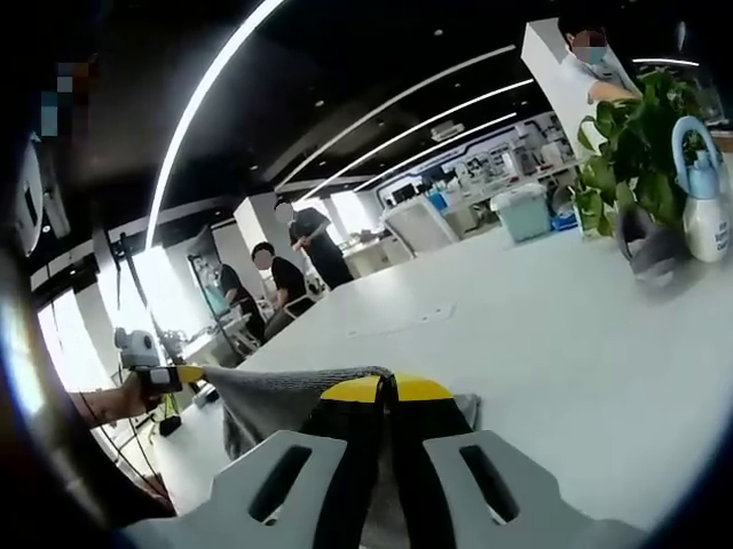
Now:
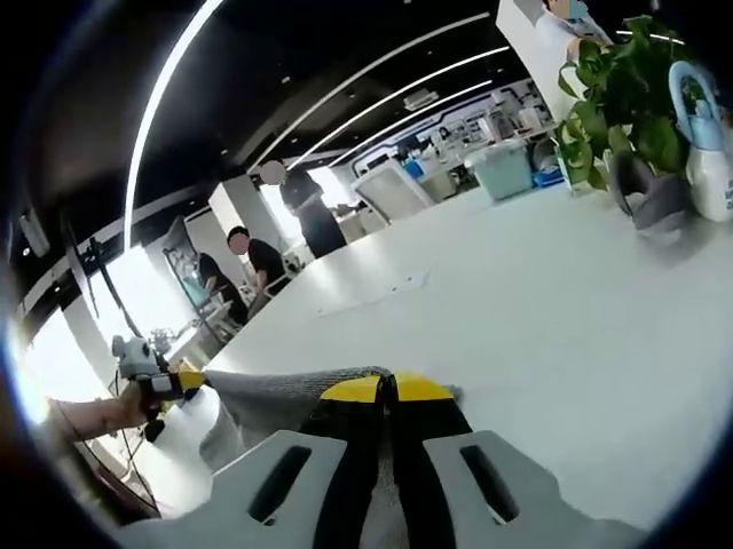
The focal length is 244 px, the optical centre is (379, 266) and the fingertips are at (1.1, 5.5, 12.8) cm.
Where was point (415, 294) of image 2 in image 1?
[442, 323]
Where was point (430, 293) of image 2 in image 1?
[456, 323]
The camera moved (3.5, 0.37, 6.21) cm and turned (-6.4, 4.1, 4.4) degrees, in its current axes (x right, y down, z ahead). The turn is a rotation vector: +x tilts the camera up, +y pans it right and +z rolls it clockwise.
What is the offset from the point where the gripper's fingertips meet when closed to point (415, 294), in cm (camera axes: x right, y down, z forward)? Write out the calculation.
In image 1: (442, 323)
Lens distortion: too large to triangulate
Depth by eye ~ 39.3 cm
Right of the camera ~ 5.9 cm
Down from the camera ~ 4.7 cm
Offset = (right, down, depth) - fingertips = (5.9, 4.7, 39.3) - (1.1, 5.5, 12.8) = (4.8, -0.8, 26.5) cm
If I closed now, would that point be between the fingertips? no
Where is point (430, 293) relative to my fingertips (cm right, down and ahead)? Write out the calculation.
In image 1: (456, 323)
Lens distortion: small
With the camera's turn undone = (456, 323) rotated by (6.4, -4.1, -4.4) degrees = (439, 289)
Shift in x = 439 - 430 = 9 px, too small to triangulate
Depth by eye ~ 37.1 cm
Right of the camera ~ 7.9 cm
Down from the camera ~ 4.3 cm
Offset = (right, down, depth) - fingertips = (7.9, 4.3, 37.1) - (1.1, 5.5, 12.8) = (6.8, -1.2, 24.3) cm
If I closed now, would that point be between the fingertips? no
